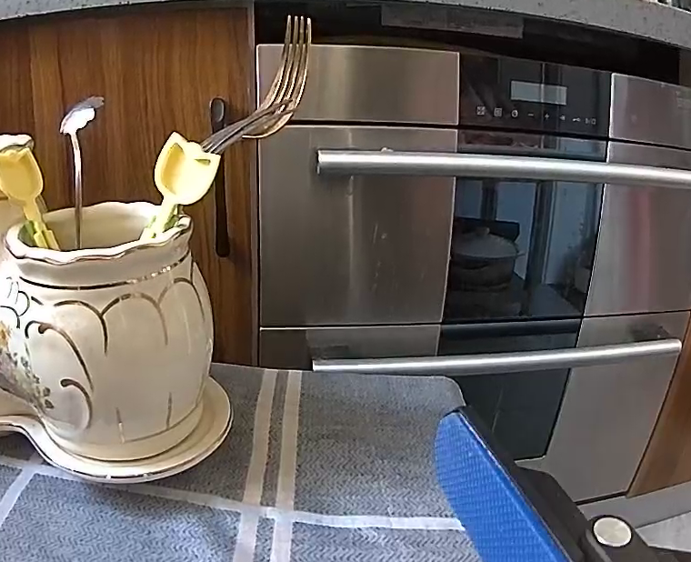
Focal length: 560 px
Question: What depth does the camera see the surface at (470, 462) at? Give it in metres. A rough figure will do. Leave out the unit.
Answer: 0.10

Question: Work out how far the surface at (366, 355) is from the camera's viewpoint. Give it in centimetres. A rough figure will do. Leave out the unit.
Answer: 61

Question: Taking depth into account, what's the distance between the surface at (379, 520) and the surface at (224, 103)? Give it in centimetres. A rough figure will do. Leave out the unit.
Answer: 39

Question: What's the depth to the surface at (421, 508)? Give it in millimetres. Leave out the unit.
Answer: 239

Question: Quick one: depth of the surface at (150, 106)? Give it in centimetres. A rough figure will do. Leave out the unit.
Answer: 49

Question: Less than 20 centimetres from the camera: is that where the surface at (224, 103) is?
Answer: no

